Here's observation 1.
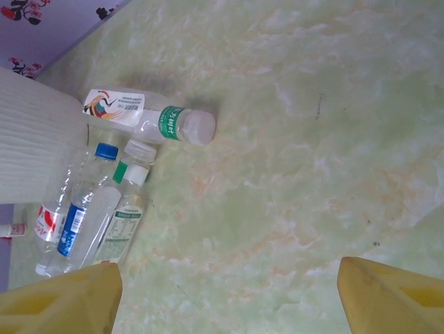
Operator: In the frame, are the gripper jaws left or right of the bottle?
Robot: right
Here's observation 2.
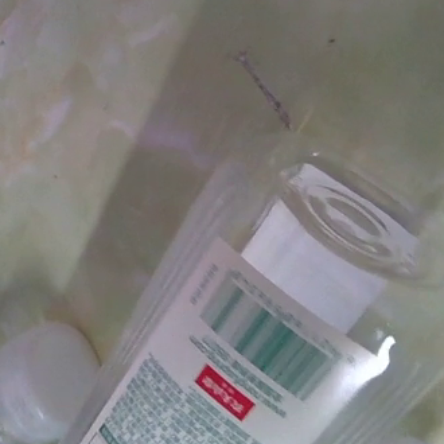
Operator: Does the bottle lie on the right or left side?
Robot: right
